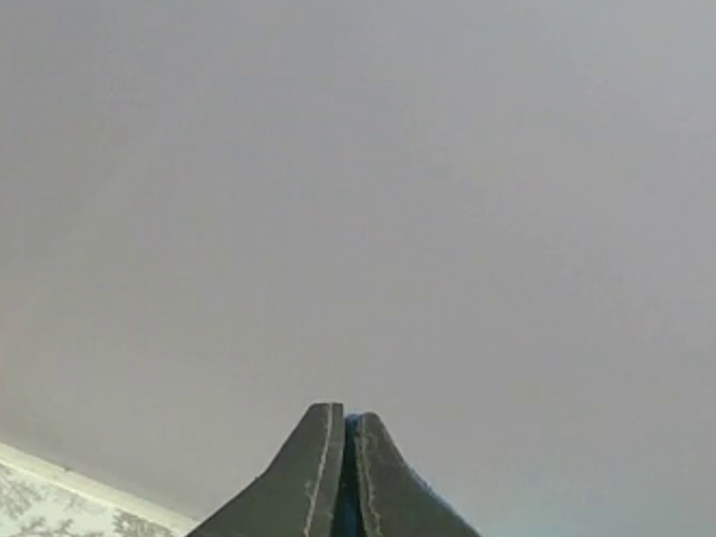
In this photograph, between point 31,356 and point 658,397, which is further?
point 658,397

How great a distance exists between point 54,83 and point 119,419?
0.33 m

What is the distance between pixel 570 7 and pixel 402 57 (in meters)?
0.11

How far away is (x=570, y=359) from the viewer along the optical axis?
74.7 cm

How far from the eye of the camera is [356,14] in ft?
1.76

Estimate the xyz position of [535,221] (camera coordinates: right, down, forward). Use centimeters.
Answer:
(13.5, -3.5, 64.7)

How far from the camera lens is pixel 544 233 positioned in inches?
25.81

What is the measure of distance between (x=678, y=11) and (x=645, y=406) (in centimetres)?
38.9

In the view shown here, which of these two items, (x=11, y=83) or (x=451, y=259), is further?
(x=451, y=259)

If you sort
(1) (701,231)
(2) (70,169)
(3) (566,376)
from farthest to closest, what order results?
(3) (566,376) → (1) (701,231) → (2) (70,169)

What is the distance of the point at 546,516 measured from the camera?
2.977ft

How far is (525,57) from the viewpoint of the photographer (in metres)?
0.56

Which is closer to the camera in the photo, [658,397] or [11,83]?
[11,83]

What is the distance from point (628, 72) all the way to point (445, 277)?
207 millimetres

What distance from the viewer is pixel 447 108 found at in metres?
0.58

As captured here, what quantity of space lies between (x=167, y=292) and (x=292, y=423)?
189mm

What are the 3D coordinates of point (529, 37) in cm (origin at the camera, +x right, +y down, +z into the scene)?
(11.0, -14.7, 55.3)

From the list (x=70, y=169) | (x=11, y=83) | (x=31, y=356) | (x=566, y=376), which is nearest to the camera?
(x=11, y=83)

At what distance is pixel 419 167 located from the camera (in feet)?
2.01

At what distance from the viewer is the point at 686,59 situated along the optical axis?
56.7 centimetres

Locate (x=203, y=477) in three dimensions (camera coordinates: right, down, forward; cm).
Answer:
(-15.3, 20.7, 82.6)

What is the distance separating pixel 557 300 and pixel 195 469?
384 millimetres

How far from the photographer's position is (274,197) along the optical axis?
62.3 centimetres
